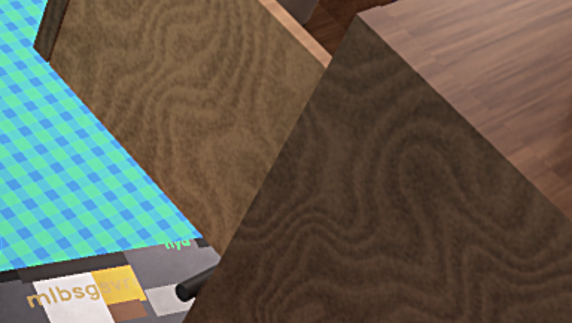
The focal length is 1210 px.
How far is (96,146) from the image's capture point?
1.90m

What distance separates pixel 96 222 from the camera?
1.79 meters

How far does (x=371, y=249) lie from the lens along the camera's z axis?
47.1 centimetres

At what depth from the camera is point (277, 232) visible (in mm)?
504

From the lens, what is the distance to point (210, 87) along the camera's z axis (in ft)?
1.77

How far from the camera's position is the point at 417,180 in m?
0.45

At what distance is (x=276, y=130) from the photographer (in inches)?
20.43
